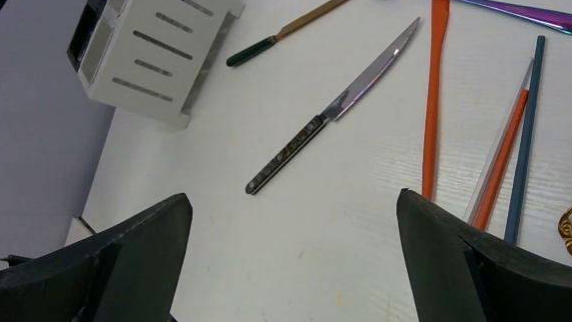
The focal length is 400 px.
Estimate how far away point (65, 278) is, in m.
0.073
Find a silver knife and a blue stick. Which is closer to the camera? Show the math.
Silver knife: pixel (366, 80), depth: about 33.6 cm
Blue stick: pixel (515, 211), depth: about 23.2 cm
Depths: 23.2 < 33.6
Answer: blue stick
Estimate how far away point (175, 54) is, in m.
0.491
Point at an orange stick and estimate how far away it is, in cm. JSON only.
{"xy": [439, 3], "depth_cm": 30.5}
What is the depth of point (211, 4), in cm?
49.1
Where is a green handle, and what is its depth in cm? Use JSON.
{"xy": [249, 53], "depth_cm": 47.0}
